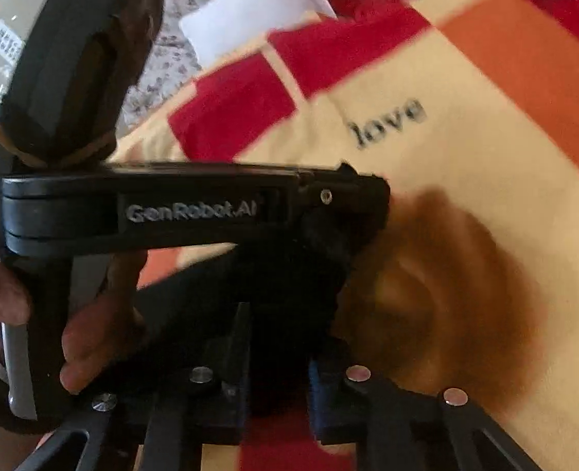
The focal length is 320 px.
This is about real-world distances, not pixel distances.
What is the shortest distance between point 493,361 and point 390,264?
6.7 cm

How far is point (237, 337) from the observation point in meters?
0.094

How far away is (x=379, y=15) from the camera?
0.702 feet

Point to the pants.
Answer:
[283,278]

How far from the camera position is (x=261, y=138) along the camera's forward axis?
268 millimetres

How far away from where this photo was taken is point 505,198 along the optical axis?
0.396ft

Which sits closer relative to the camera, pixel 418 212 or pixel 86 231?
pixel 86 231

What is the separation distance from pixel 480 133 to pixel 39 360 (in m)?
0.224

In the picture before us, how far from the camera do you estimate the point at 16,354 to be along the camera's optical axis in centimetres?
7.0

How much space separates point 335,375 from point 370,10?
784 mm

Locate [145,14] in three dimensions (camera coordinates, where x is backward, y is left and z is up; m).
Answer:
(-0.094, 0.056, 0.088)

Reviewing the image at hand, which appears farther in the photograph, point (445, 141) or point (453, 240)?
point (445, 141)

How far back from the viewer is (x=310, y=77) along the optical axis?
242 millimetres

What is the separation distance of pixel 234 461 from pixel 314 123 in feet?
0.759

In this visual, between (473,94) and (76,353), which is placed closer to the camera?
(76,353)

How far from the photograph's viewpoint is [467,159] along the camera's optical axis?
146 millimetres

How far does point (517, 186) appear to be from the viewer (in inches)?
4.67

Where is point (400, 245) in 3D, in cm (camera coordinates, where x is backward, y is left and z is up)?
(-14.5, -5.3, -0.5)
